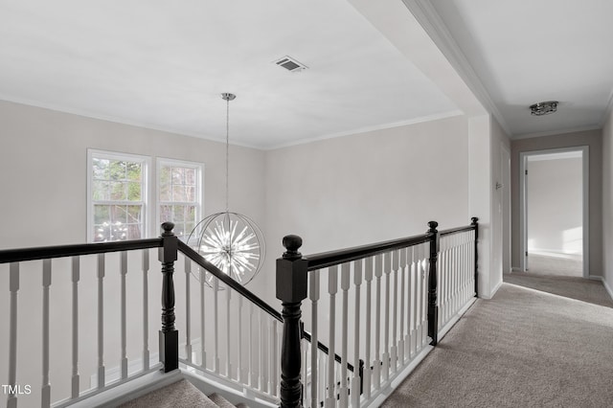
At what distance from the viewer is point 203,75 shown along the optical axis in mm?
2951

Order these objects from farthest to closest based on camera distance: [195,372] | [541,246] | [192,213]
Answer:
[541,246]
[192,213]
[195,372]

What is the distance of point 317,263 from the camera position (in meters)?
1.29

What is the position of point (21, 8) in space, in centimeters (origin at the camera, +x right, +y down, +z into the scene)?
(-175, -120, 198)

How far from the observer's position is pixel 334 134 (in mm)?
5266

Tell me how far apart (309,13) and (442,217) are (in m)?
3.17

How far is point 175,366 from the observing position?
196 centimetres

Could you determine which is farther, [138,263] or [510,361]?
[138,263]

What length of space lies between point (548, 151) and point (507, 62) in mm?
3250

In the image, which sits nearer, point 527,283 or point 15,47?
point 15,47

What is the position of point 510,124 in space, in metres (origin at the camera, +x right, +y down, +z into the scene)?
(2.98, -1.15, 4.69)

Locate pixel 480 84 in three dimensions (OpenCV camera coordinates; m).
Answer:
(1.69, -1.16, 3.12)

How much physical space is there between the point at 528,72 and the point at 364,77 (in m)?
1.45

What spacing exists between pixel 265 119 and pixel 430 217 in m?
2.62

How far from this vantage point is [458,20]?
210cm

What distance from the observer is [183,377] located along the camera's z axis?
1.94m

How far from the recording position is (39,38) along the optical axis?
2318 mm

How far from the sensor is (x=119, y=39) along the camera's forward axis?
2.34 metres

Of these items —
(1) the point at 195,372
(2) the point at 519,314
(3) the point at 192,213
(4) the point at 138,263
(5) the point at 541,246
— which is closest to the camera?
(1) the point at 195,372

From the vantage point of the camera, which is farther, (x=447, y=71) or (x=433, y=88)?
(x=433, y=88)

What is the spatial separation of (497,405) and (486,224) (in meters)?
2.45

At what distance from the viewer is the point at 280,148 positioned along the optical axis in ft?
20.1

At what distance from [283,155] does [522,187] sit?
412 centimetres
